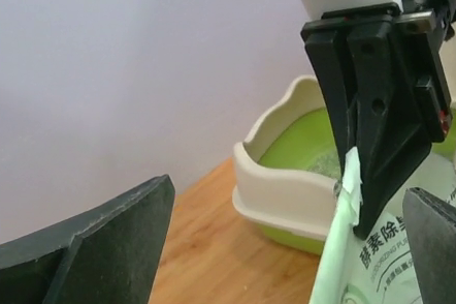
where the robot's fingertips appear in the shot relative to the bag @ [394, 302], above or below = above
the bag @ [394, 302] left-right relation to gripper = right
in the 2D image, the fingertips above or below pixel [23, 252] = above
